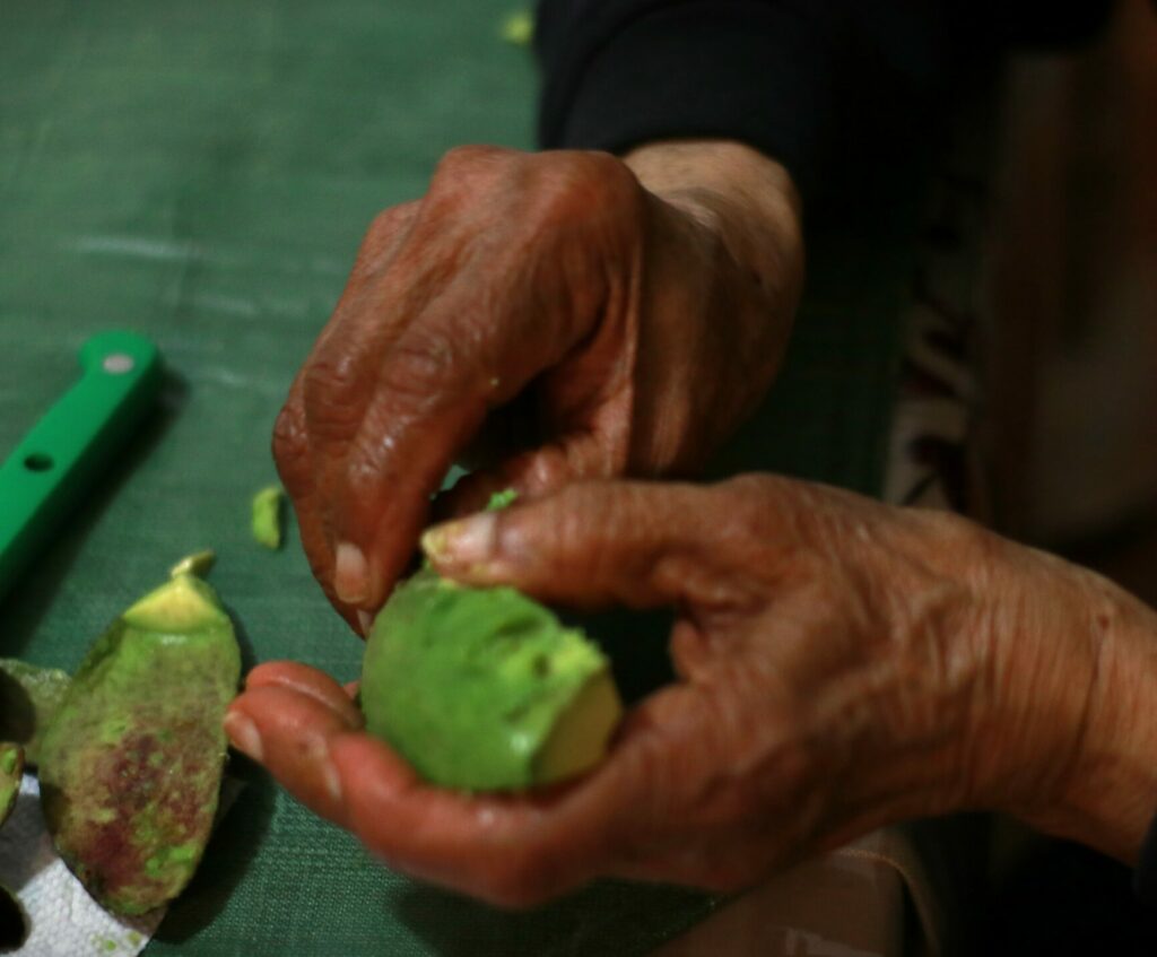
(1) From where the camera sits, does the surface at 861,667 lie nearer than the avocado scrap on table seen at 144,747?
Solution: yes
(2) Give me the range from the camera to the surface at 1,713. I need it in inches. Digits only.
Solution: 17.8
(3) Need depth of the surface at 1138,644 from the camera. I need it in inches. Digits only.
Solution: 16.1
(4) What's the straight distance from the avocado scrap on table seen at 144,747 over to the surface at 1,713? I need it in inches. Digits only.
Solution: 1.6
(5) How far is the surface at 475,375 from me, looking through this camera? I need it in inches. Digits only.
Solution: 15.5
(6) how far apart the surface at 475,375 and the surface at 1138,644
I need it in inches. Digits only.
Solution: 6.4
